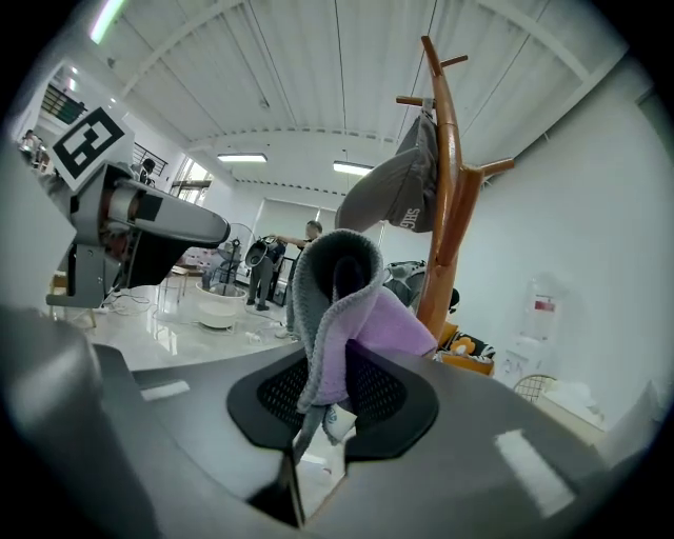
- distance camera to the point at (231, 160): 234 centimetres.
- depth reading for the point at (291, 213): 401 centimetres.
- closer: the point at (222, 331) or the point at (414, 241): The point at (222, 331).
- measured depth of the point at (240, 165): 308 centimetres.
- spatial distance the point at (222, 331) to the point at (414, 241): 394 centimetres.
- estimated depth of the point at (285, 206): 403 centimetres.
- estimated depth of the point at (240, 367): 6 centimetres.
